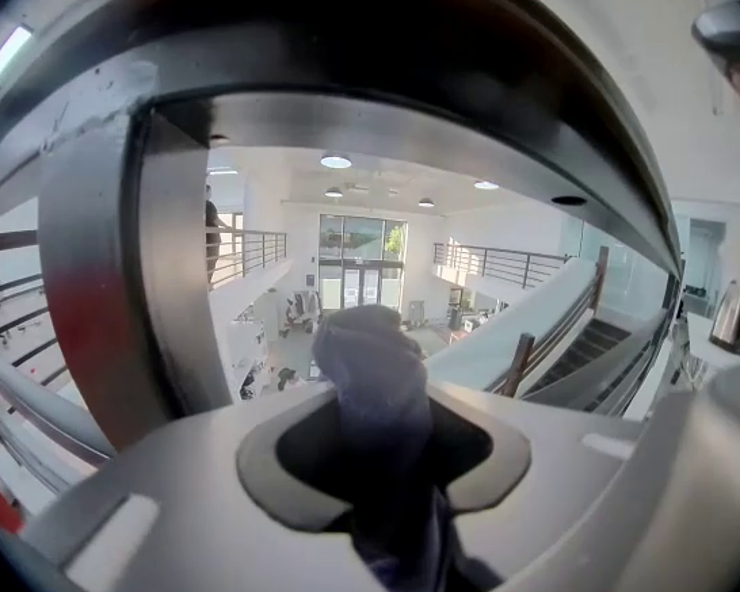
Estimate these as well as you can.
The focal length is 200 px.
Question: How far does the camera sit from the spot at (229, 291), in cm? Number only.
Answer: 211.5

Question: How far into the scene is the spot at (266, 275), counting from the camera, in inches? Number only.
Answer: 130.1

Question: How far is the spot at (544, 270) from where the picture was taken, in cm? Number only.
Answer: 281.0

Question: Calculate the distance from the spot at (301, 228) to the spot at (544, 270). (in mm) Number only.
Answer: 5740

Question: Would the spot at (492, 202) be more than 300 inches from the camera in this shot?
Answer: No.

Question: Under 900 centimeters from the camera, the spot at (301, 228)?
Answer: Yes.

